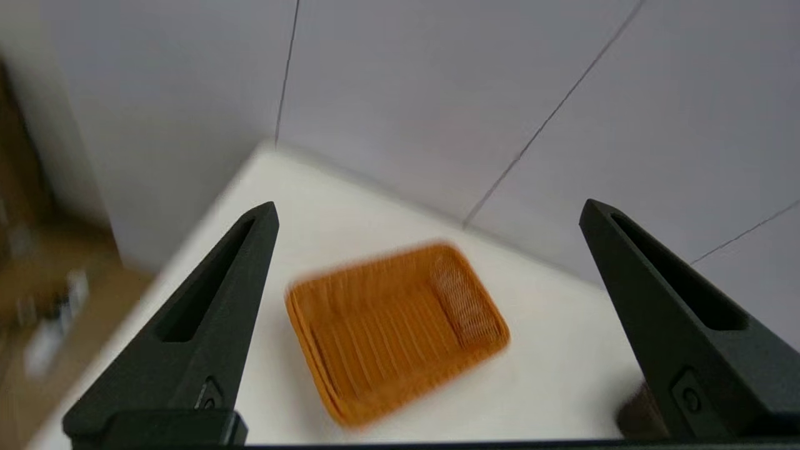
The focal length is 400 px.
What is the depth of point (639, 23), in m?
0.497
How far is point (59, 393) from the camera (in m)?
1.029
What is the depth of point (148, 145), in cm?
84.9
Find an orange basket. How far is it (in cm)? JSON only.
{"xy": [398, 324], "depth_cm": 63.1}
